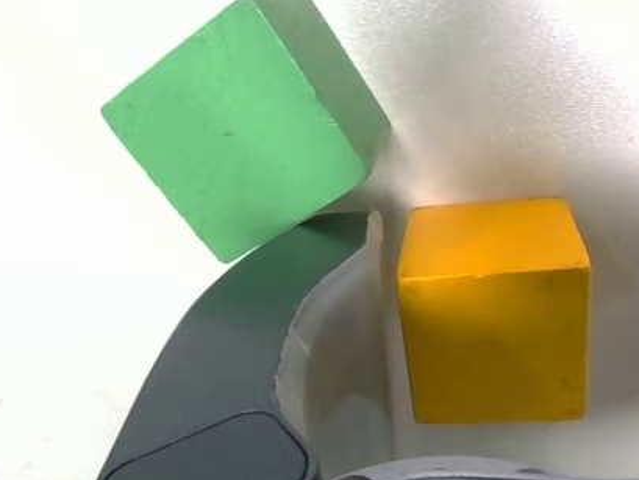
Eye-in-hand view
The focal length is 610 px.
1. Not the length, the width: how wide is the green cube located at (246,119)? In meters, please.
about 0.053 m
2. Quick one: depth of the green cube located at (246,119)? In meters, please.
about 0.117 m
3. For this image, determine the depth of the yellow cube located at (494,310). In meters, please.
about 0.123 m
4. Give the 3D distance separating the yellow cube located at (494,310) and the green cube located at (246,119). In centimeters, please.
about 6.2 cm
